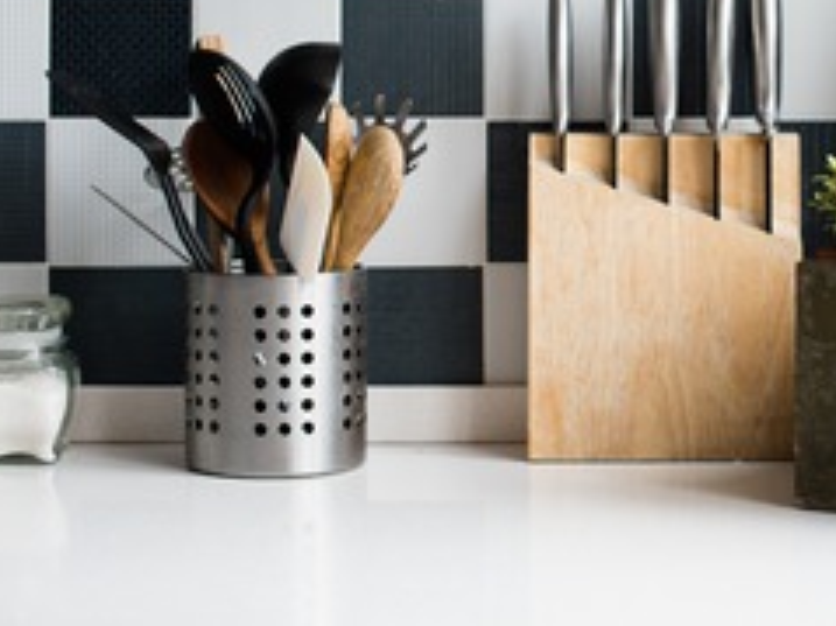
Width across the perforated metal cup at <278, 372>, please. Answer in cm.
12.2 centimeters.
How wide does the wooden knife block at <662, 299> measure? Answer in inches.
7.5 inches.
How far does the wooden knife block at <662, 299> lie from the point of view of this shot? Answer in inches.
77.0 inches.
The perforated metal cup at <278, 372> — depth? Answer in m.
1.867 meters.
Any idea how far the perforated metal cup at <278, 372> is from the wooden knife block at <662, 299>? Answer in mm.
282 millimeters.
